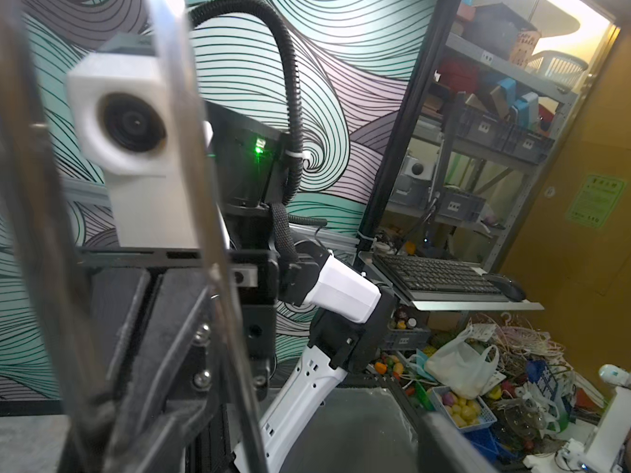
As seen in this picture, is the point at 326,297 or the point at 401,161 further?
the point at 401,161

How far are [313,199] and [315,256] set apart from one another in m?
0.359

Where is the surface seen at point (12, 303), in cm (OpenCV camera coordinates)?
(-55.7, 11.4, 55.3)

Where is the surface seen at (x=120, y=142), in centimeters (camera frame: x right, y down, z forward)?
(-7.3, -3.3, 11.6)

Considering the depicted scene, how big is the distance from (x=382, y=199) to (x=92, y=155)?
24.24 inches

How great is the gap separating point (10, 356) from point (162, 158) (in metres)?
0.747

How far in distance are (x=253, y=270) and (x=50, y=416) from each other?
676mm

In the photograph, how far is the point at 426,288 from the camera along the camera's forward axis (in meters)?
0.635

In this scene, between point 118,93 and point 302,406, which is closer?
point 118,93

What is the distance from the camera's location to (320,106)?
23.31 inches

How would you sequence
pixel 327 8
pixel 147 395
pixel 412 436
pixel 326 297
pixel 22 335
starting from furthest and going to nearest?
pixel 412 436 → pixel 22 335 → pixel 327 8 → pixel 326 297 → pixel 147 395

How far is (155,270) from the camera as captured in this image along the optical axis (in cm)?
13.3

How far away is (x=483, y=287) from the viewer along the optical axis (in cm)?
74.6

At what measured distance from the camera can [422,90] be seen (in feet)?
2.045

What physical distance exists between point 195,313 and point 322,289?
0.785 ft

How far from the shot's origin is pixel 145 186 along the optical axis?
127mm

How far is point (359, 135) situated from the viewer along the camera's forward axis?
639 millimetres

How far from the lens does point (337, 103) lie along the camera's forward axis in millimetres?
600

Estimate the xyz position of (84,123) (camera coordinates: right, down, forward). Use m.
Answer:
(-0.082, -0.037, 0.110)

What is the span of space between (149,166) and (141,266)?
42 millimetres

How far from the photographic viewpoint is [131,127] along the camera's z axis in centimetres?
11.6

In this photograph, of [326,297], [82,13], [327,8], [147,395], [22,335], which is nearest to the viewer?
[147,395]
